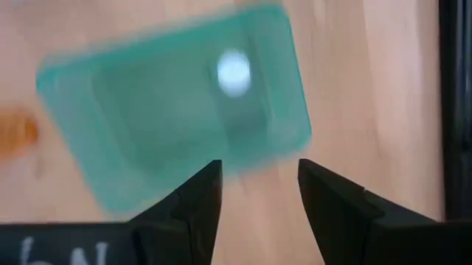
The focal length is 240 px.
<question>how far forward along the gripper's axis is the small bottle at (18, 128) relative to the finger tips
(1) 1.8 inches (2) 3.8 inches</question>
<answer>(2) 3.8 inches</answer>
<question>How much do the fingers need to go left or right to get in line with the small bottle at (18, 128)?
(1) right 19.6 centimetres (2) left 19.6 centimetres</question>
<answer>(2) left 19.6 centimetres</answer>
